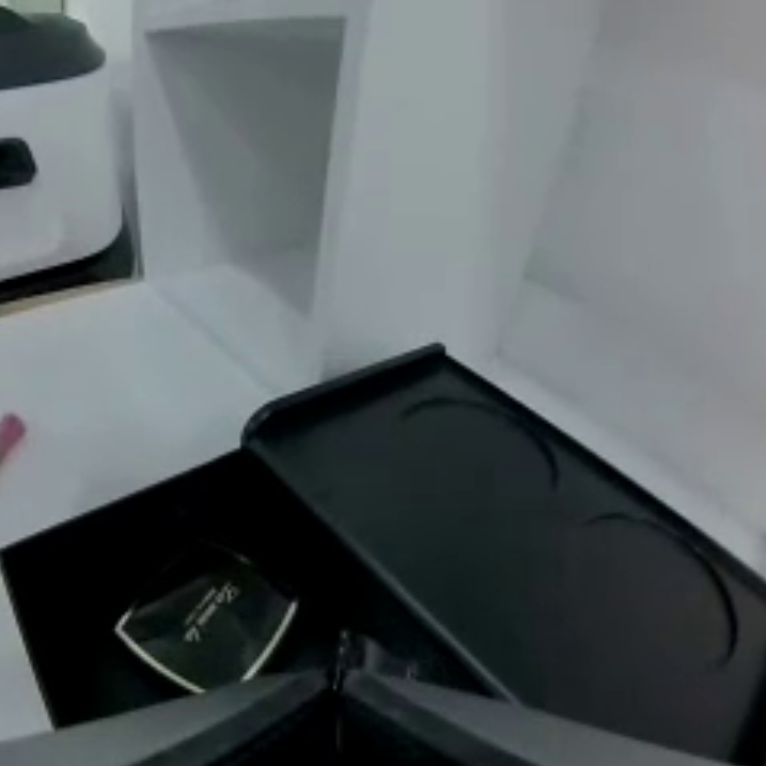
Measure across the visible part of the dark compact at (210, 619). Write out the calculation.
Actual span ≈ 6.1 cm
Opposite edges: (162, 675), (255, 568)
Span in the image = √((255 − 162)² + (675 − 568)²) = 142 px
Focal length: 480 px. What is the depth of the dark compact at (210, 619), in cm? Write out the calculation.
Depth = focal length × actual span / span in the image = 480 × 6.1 / 142 = 20.6 cm
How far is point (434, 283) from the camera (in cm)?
31.6
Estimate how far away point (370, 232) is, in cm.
25.1
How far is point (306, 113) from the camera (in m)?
0.454
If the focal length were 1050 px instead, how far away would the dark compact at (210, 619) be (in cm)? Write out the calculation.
Depth = focal length × actual span / span in the image = 1050 × 6.1 / 142 = 45.1 cm
